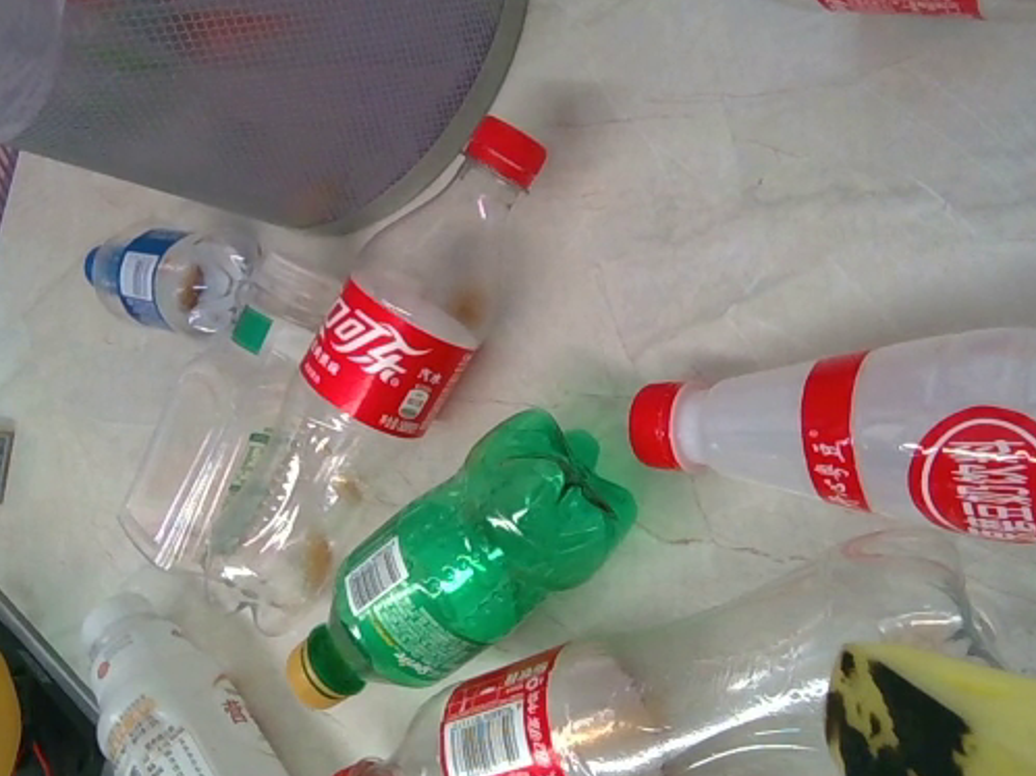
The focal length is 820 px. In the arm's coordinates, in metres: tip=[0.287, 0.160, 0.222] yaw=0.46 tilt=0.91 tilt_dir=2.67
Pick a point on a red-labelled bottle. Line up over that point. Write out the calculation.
Red-labelled bottle: at (644, 754)
Going straight down, the gripper lands at: (820, 613)
Offset right in the picture ~ -0.045 m
Offset up in the picture ~ -0.040 m
Picture right, in the arm's axes = (cos(yaw), sin(yaw)) = (cos(0.46), sin(0.46)) = (0.896, 0.444)
Picture up, in the arm's axes = (-sin(yaw), cos(yaw)) = (-0.444, 0.896)
Move = offset right * picture right + offset up * picture up = -0.045 * (0.896, 0.444) + (-0.040) * (-0.444, 0.896) = (-0.023, -0.056) m
Goal = tip + move = (0.287, 0.160) + (-0.023, -0.056) = (0.264, 0.104) m
Distance to move = sqrt((-0.023)**2 + (-0.056)**2) = 0.061 m
Lined up to begin with (within 0.02 m)? 0.061 >= 0.02, so no
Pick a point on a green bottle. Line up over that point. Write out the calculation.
Green bottle: at (468, 557)
Going straight down, the gripper lands at: (820, 613)
Offset right in the picture ~ -0.100 m
Offset up in the picture ~ 0.018 m
Picture right, in the arm's axes = (cos(yaw), sin(yaw)) = (cos(0.46), sin(0.46)) = (0.896, 0.444)
Picture up, in the arm's axes = (-sin(yaw), cos(yaw)) = (-0.444, 0.896)
Move = offset right * picture right + offset up * picture up = -0.100 * (0.896, 0.444) + 0.018 * (-0.444, 0.896) = (-0.098, -0.028) m
Goal = tip + move = (0.287, 0.160) + (-0.098, -0.028) = (0.189, 0.132) m
Distance to move = sqrt((-0.098)**2 + (-0.028)**2) = 0.102 m
Lined up to begin with (within 0.02 m)? 0.102 >= 0.02, so no
